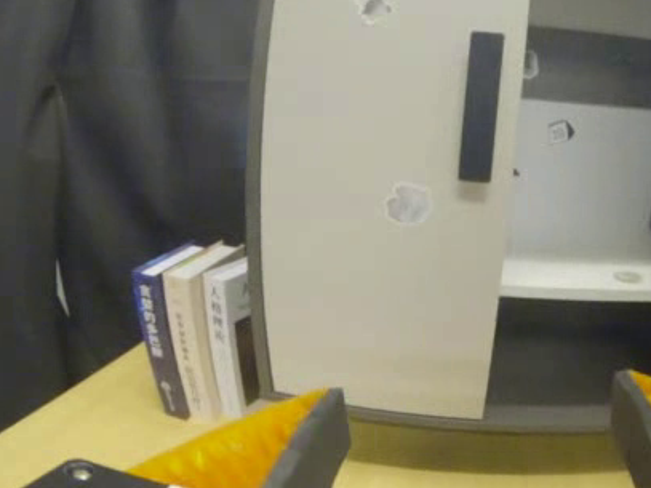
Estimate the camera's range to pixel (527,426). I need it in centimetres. 55.2cm
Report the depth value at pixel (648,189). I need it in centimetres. 68.5cm
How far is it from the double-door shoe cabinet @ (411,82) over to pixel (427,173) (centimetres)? 10.1cm
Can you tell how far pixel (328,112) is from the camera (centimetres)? 48.7cm
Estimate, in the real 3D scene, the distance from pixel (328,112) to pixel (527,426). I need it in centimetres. 46.7cm
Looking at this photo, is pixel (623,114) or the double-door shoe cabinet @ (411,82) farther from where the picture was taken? pixel (623,114)
